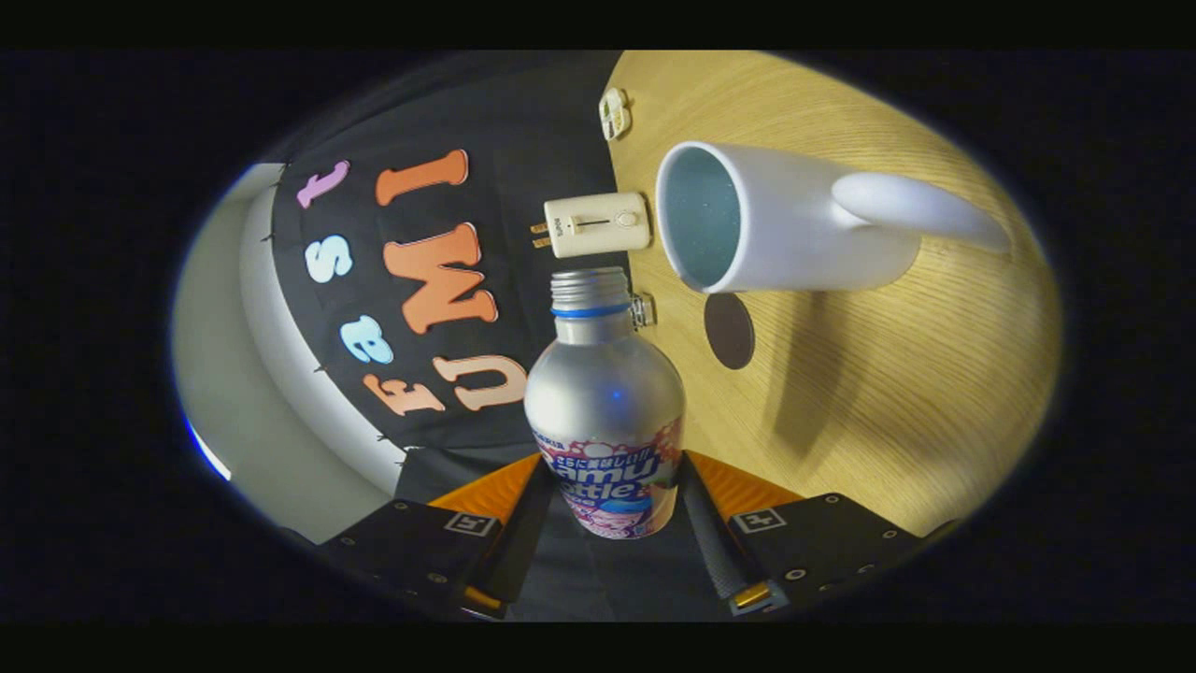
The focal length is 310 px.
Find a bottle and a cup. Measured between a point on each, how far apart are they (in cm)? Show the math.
Bottle: at (604, 411), depth: about 10.3 cm
Cup: at (779, 220), depth: about 8.0 cm
Offset across the image: about 9.3 cm
Depth offset = 10.3 - 8.0 = 2.3 cm
Straight-line distance = sqrt(offset across the image^2 + depth offset^2) = sqrt(9.3^2 + 2.3^2) = 9.6 cm
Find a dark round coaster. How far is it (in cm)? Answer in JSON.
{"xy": [729, 330], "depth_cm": 30.0}
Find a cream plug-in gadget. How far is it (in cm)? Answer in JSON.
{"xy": [595, 223], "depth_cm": 42.9}
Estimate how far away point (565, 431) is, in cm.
10.6
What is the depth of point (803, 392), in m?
0.200
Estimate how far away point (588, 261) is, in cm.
82.4
